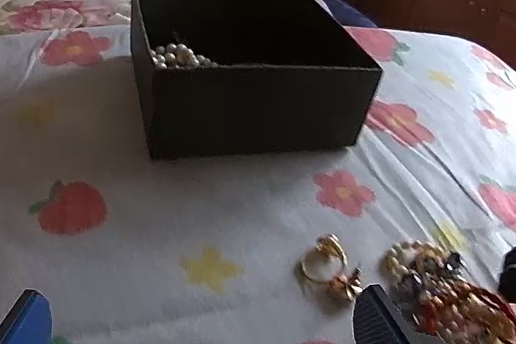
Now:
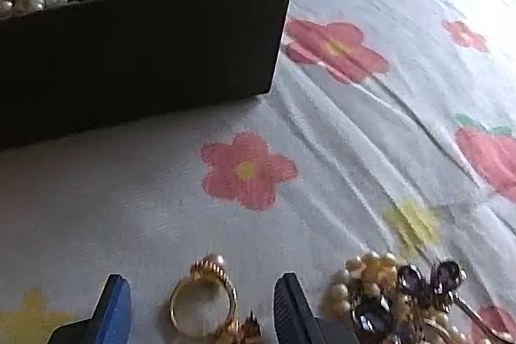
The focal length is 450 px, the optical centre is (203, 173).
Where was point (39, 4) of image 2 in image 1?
[195, 60]
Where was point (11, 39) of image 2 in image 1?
[213, 81]
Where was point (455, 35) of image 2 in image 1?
[483, 120]
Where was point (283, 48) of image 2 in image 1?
[366, 118]
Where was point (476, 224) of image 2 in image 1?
[490, 242]
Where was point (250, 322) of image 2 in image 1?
[354, 275]
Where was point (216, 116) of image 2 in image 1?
[320, 157]
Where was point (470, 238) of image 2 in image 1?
[485, 250]
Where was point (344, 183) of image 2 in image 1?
[404, 208]
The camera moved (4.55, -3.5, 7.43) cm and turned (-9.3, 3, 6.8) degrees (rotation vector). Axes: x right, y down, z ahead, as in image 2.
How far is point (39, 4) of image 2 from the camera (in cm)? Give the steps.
In image 1: (195, 60)
Lens distortion: too large to triangulate
Depth ~ 18.6 cm
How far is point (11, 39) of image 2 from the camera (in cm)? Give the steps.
In image 1: (213, 81)
Lens distortion: too large to triangulate
Depth ~ 12.4 cm
